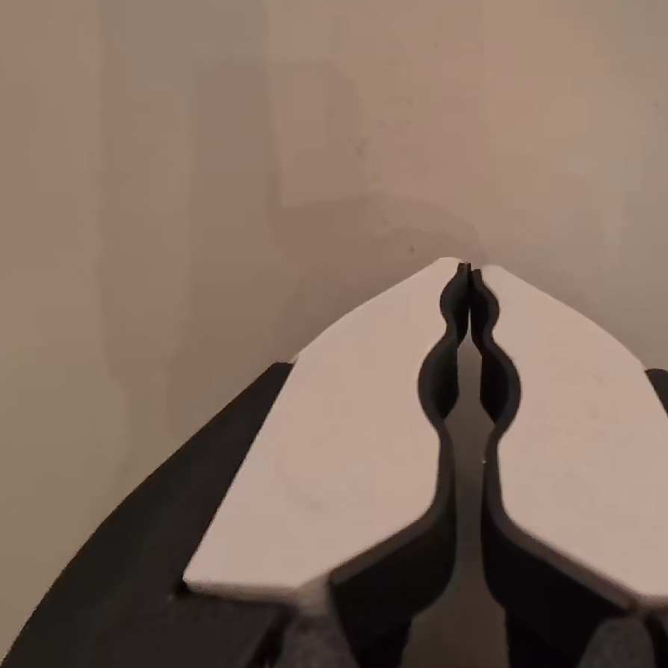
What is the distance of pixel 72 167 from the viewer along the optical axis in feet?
0.661

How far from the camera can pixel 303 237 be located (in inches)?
6.95

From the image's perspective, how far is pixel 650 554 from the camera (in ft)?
0.208

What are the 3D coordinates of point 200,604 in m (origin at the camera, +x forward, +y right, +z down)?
(0.069, -0.013, 0.028)

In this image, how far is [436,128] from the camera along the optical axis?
0.176 metres

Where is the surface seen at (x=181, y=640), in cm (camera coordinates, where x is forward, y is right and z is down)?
(6.6, -1.4, 3.0)

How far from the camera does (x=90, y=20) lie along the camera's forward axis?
8.55 inches

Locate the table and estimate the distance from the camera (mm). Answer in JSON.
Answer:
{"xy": [447, 53], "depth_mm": 183}

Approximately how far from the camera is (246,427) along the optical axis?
0.090 metres

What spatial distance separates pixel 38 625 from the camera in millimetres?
71

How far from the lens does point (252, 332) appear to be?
17.2cm
